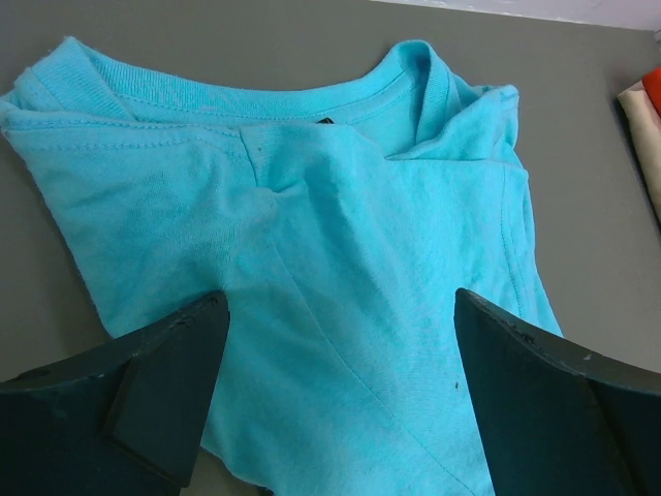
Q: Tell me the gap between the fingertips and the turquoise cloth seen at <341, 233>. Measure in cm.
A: 3.2 cm
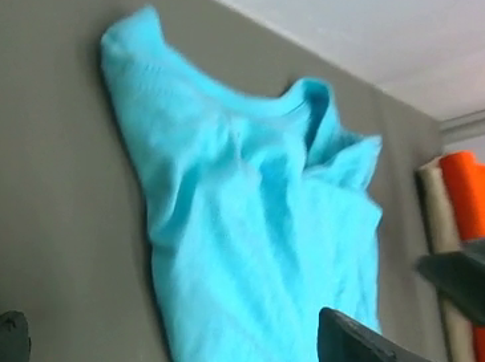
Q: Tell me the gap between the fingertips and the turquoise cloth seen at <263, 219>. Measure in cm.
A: 12.3 cm
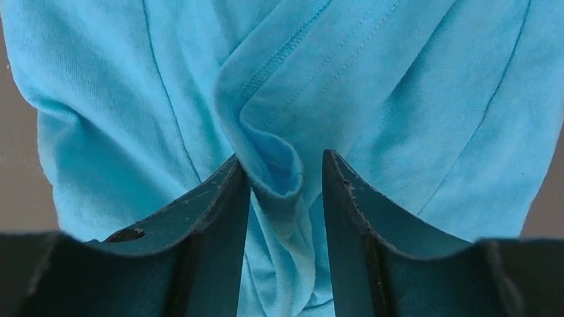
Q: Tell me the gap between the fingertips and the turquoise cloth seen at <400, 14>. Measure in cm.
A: 6.8 cm
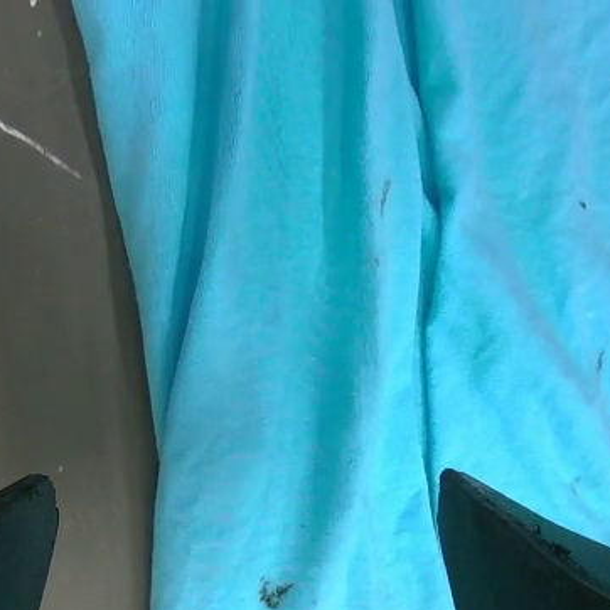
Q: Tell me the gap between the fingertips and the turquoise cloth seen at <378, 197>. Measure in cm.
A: 9.0 cm
